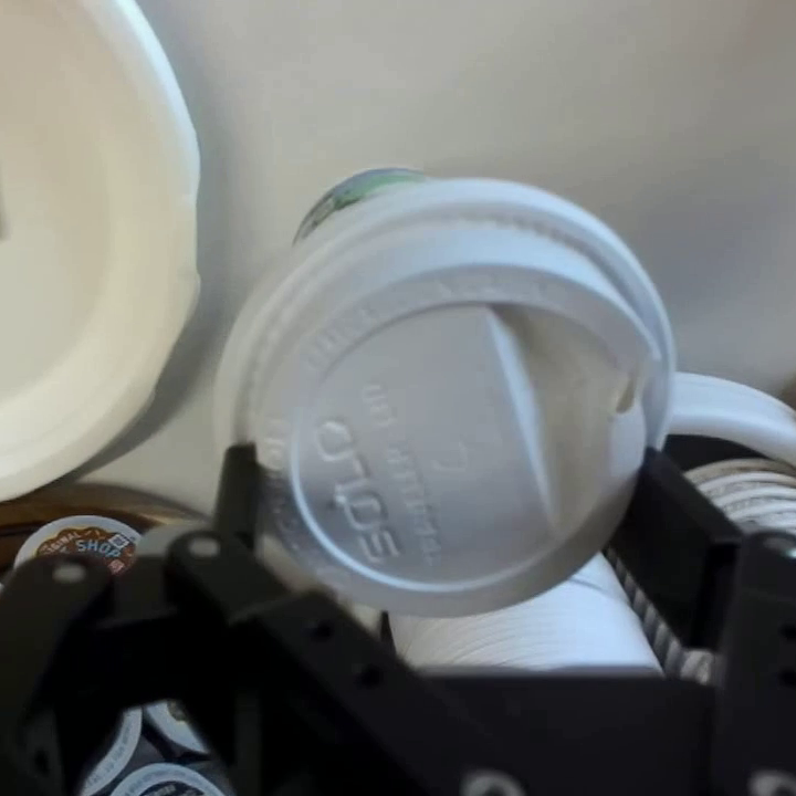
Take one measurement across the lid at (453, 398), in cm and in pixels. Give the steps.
True span ~ 8.3 cm
Edges: (256, 285), (628, 498)
Span in the image = sqrt((628 - 256)**2 + (498 - 285)**2) = 429 px
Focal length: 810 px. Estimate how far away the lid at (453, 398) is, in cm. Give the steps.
Distance from the camera = focal length * true span / span in the image = 810 * 8.3 / 429 = 15.7 cm
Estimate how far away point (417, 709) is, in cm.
7.9
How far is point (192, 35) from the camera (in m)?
0.251
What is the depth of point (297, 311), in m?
0.141
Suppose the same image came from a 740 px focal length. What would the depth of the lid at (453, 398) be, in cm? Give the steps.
Distance from the camera = focal length * true span / span in the image = 740 * 8.3 / 429 = 14.3 cm
